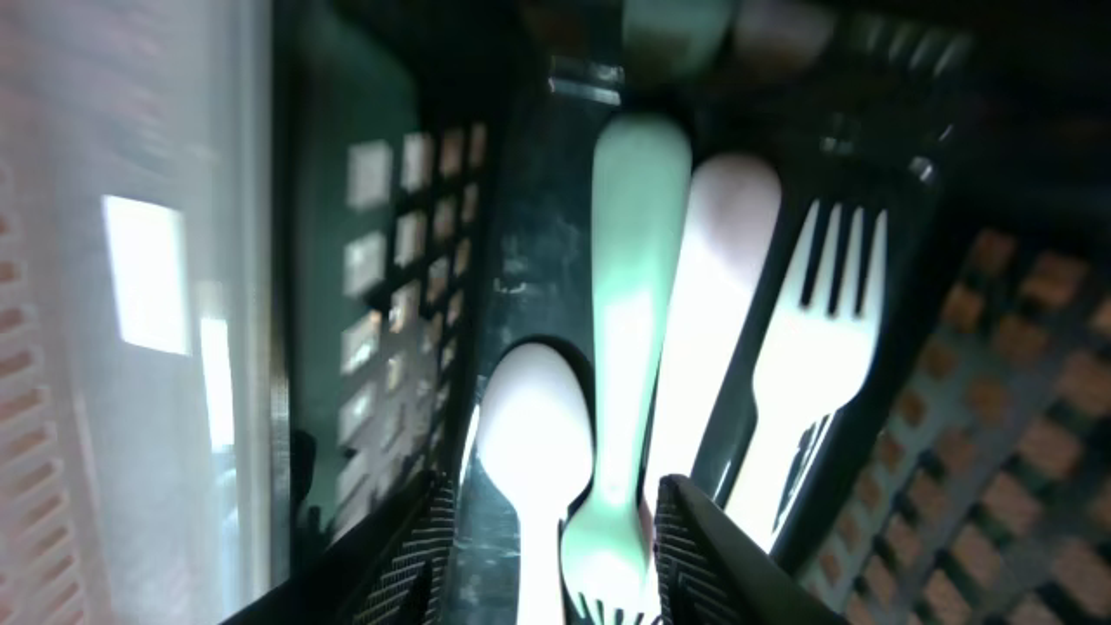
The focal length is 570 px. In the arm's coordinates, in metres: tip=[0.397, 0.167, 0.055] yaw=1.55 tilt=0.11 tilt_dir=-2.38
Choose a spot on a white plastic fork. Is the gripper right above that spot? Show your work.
White plastic fork: pixel (820, 339)
Where the gripper would land: (567, 367)
Offset right in the picture ≈ 0.061 m
Offset up in the picture ≈ 0.012 m
Picture right, in the arm's axes = (cos(yaw), sin(yaw)) = (cos(1.55), sin(1.55)) = (0.021, 1.000)
Picture up, in the arm's axes = (-sin(yaw), cos(yaw)) = (-1.000, 0.021)
Move = offset right * picture right + offset up * picture up = 0.061 * (0.021, 1.000) + 0.012 * (-1.000, 0.021) = (-0.011, 0.061) m
Target = tip + move = (0.397, 0.167) + (-0.011, 0.061) = (0.386, 0.228) m
Distance to move = sqrt((-0.011)^2 + 0.061^2) = 0.062 m
Lined up (within 0.02 m)? 0.062 >= 0.02, so no
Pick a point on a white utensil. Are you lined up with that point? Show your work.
White utensil: pixel (533, 426)
Where the gripper would land: (567, 367)
Offset right in the picture ≈ -0.009 m
Offset up in the picture ≈ -0.017 m
Picture right, in the arm's axes = (cos(yaw), sin(yaw)) = (cos(1.55), sin(1.55)) = (0.021, 1.000)
Picture up, in the arm's axes = (-sin(yaw), cos(yaw)) = (-1.000, 0.021)
Move = offset right * picture right + offset up * picture up = -0.009 * (0.021, 1.000) + (-0.017) * (-1.000, 0.021) = (0.017, -0.009) m
Target = tip + move = (0.397, 0.167) + (0.017, -0.009) = (0.414, 0.158) m
Distance to move = sqrt(0.017^2 + (-0.009)^2) = 0.019 m
Lined up (within 0.02 m)? 0.019 < 0.02, so yes
